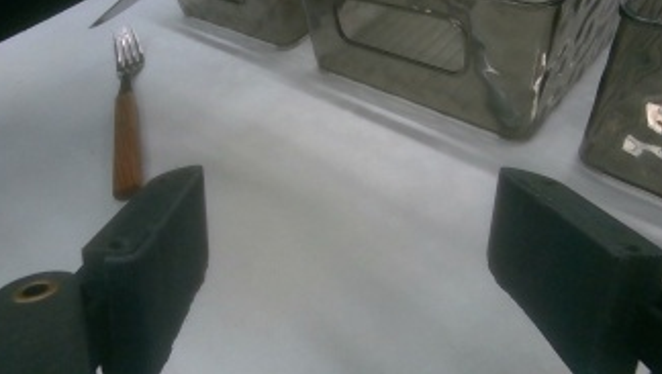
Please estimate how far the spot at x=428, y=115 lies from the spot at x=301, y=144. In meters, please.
0.075 m
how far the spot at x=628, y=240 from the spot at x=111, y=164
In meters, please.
0.280 m
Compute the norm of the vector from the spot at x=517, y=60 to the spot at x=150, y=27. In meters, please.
0.333 m
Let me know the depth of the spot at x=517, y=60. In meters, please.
0.197 m
